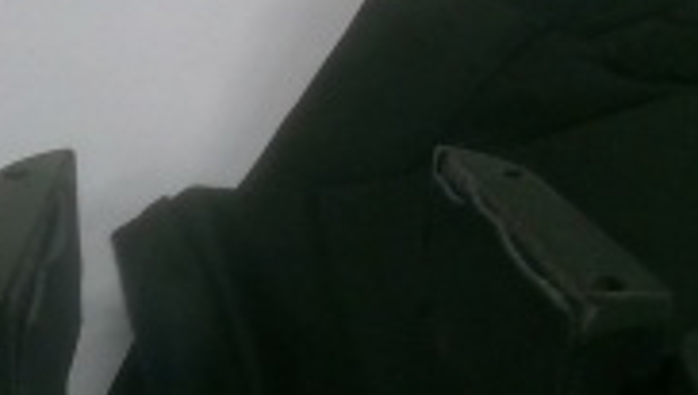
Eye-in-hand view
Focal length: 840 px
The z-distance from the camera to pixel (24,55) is 16.6 centimetres.
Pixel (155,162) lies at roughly 16.7 centimetres from the camera.
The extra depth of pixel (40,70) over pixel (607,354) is 9.2 centimetres.
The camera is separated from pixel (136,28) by 18.6 centimetres.
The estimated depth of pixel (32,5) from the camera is 17.4 centimetres.
